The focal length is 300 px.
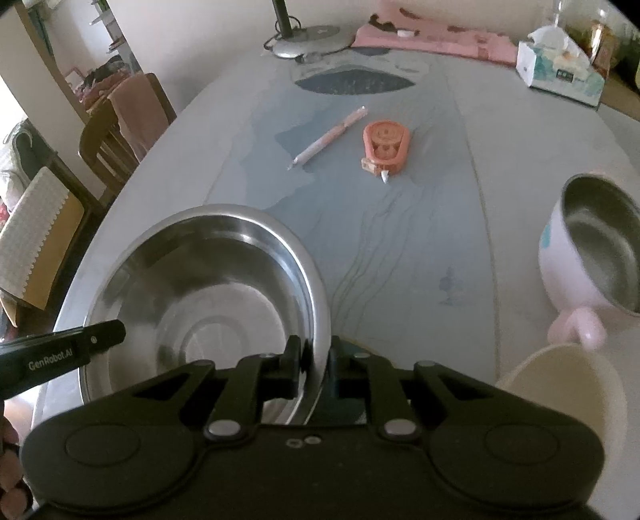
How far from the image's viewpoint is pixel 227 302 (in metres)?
0.19

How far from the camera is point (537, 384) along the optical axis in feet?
0.41

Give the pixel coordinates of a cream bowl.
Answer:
[568, 388]

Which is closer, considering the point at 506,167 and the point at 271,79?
the point at 506,167

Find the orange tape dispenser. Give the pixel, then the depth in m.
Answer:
[386, 148], 0.286 m

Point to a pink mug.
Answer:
(588,260)

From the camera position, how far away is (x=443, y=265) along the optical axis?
22.5 cm

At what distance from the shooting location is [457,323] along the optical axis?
200 mm

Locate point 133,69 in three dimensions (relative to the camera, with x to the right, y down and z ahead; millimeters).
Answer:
(-1720, -1936, 1955)

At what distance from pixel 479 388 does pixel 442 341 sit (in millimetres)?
138

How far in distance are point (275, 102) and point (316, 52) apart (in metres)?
0.20

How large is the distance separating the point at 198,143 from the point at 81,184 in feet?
5.32

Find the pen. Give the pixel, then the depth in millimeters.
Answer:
(328,138), 318 millimeters

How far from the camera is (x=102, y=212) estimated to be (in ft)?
5.19

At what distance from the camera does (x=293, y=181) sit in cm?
30.2

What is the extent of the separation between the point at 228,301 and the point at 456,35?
2.286ft

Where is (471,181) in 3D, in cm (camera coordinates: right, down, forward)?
(16.0, -9.1, 26.1)

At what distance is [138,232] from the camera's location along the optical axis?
319 mm

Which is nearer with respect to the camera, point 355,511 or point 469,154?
point 355,511

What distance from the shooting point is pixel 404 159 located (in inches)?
10.99

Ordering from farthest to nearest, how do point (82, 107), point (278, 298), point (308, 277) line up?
point (82, 107) → point (278, 298) → point (308, 277)
